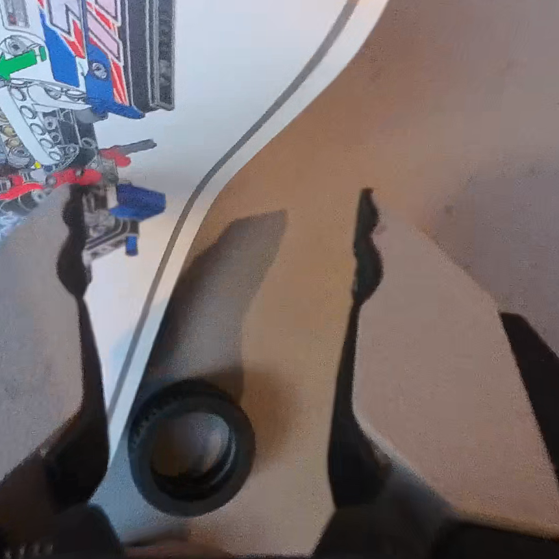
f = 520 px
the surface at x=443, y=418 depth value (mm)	77
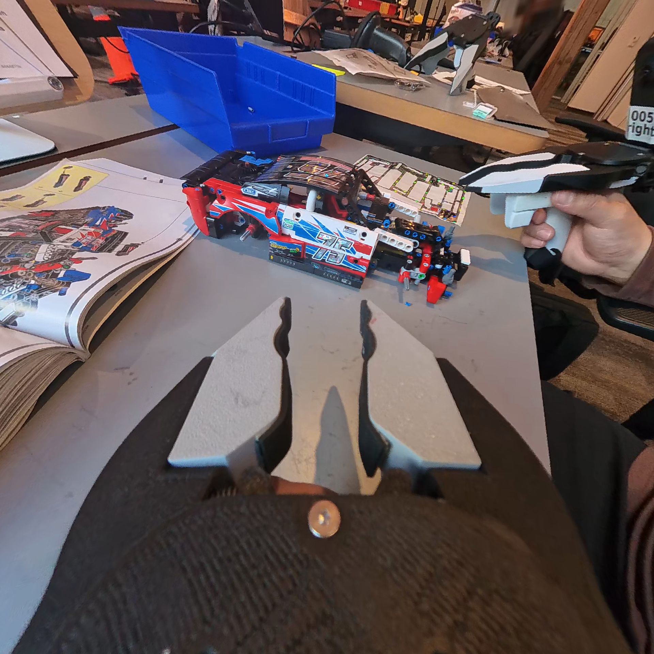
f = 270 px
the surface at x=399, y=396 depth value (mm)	79
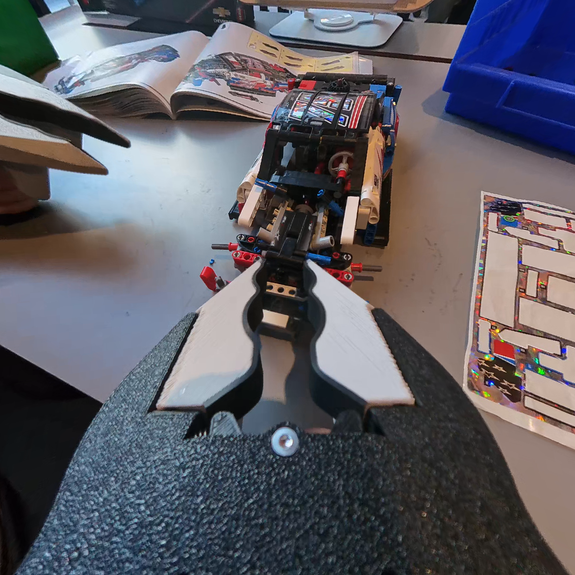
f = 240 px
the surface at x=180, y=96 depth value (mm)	312
